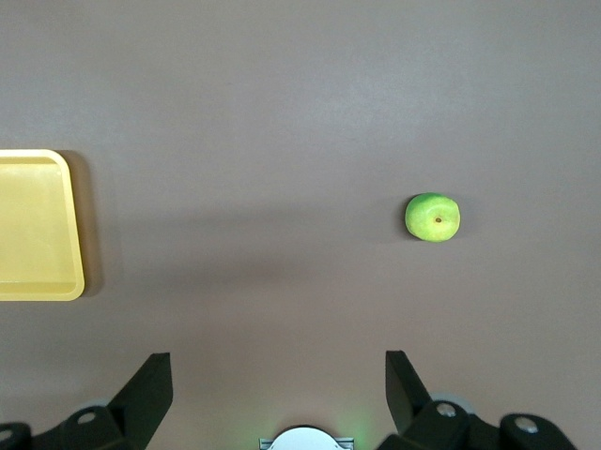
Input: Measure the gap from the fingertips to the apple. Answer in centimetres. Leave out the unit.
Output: 44.4
